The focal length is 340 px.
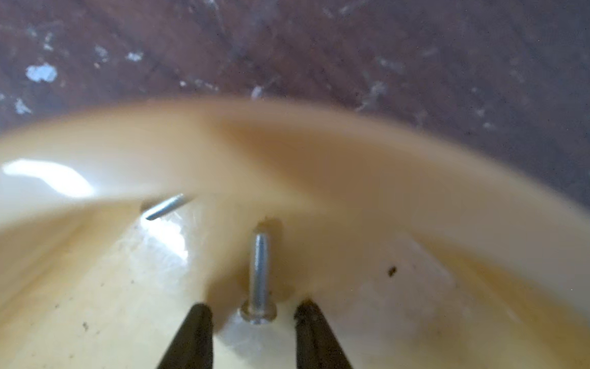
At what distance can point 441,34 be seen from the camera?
0.084m

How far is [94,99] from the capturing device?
0.081 m

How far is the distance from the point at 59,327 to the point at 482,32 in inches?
5.34

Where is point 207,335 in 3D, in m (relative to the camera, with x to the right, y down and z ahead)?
(-0.023, 0.036, 0.092)

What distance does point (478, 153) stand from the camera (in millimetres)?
96

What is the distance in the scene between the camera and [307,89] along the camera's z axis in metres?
0.086

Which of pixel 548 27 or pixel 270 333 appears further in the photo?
pixel 270 333

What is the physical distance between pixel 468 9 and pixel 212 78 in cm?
6.3

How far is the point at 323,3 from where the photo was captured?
7.9 cm

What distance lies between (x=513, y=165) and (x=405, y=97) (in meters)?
0.034

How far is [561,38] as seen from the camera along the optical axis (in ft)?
0.287

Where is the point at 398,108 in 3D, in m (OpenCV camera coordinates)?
(0.026, -0.018, 0.090)

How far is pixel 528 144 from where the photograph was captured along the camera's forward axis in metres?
0.096

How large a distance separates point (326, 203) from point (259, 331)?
43mm

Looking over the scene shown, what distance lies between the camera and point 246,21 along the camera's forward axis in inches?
3.09

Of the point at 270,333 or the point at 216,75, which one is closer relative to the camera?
the point at 216,75

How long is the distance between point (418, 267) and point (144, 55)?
0.296 ft

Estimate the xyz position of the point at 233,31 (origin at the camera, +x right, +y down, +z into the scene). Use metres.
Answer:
(-0.015, -0.035, 0.079)

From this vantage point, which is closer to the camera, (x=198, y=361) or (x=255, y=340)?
(x=198, y=361)

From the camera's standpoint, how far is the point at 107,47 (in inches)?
3.04
